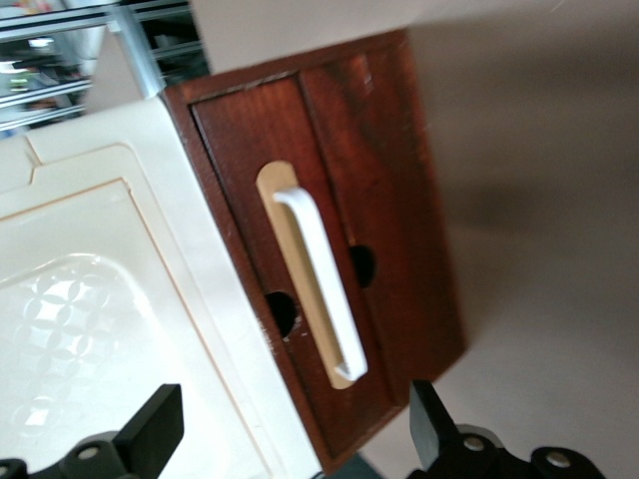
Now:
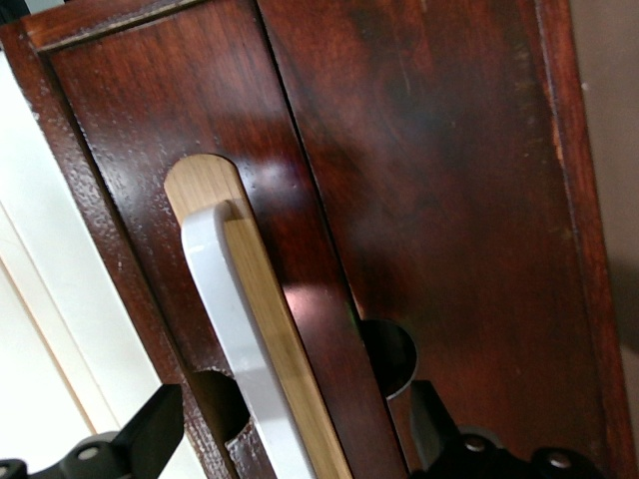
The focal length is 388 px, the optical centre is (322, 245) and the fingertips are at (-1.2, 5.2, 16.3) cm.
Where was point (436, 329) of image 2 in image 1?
[384, 247]
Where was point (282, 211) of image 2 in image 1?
[314, 190]
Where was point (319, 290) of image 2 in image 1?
[333, 233]
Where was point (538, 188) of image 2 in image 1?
[415, 173]
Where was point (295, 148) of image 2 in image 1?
[318, 157]
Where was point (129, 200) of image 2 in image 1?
[234, 190]
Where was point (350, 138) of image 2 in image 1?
[344, 151]
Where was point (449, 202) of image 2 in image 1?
[385, 181]
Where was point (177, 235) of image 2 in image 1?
[261, 208]
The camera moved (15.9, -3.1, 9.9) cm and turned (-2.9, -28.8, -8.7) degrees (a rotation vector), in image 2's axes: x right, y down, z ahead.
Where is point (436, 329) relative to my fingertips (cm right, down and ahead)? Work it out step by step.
In image 1: (384, 247)
Lens distortion: small
Without the rotation = (384, 247) rotated by (2.9, 28.8, 8.7) degrees = (623, 254)
Shift in x = 623 − 436 = 187 px
Pixels from centre = 623 − 322 = 301 px
Depth = (focal length × move right − pixels from centre × move ahead) / shift = (388 × 15.9 − 301 × 9.9) / 187 = (6169.2 − 2979.9) / 187 = 3189.3 / 187 = 17.1 cm
Right of the camera = (x − centre x) × depth / focal length = (436 − 322) × 17.1 / 388 = 5.0 cm
Down from the camera = (y − centre y) × depth / focal length = (329 − 245) × 17.1 / 388 = 3.7 cm
From the fingertips = (right, down, depth) − fingertips = (5.0, 3.7, 17.1) − (-1.2, 5.2, 16.3) = (6.2, -1.5, 0.8) cm
Would the fingertips close on that exact spot? no
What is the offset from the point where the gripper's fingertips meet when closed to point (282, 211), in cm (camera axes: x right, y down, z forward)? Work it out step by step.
In image 1: (314, 190)
Lens distortion: small
Without the rotation = (314, 190) rotated by (2.9, 28.8, 8.7) degrees = (537, 176)
Shift in x = 537 − 282 = 255 px
Pixels from centre = 537 − 322 = 215 px
Depth = (focal length × move right − pixels from centre × move ahead) / shift = (388 × 15.9 − 215 × 9.9) / 255 = (6169.2 − 2128.5) / 255 = 4040.7 / 255 = 15.8 cm
Right of the camera = (x − centre x) × depth / focal length = (282 − 322) × 15.8 / 388 = -1.6 cm
Down from the camera = (y − centre y) × depth / focal length = (211 − 245) × 15.8 / 388 = -1.4 cm
From the fingertips = (right, down, depth) − fingertips = (-1.6, -1.4, 15.8) − (-1.2, 5.2, 16.3) = (-0.4, -6.6, -0.5) cm
Would the fingertips close on that exact spot? no
